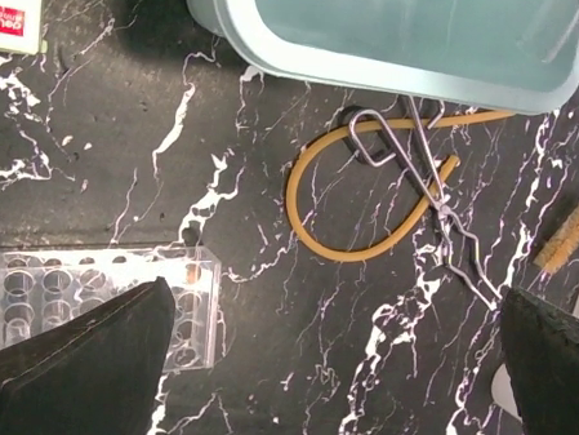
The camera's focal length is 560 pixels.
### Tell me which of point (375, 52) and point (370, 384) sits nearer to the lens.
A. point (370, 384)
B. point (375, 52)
B

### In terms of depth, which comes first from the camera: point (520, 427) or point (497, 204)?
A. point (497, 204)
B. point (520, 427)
A

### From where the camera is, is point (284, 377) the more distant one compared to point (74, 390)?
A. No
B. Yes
B

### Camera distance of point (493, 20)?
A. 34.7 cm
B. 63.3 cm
A

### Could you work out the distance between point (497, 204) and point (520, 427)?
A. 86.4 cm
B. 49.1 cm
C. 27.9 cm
C

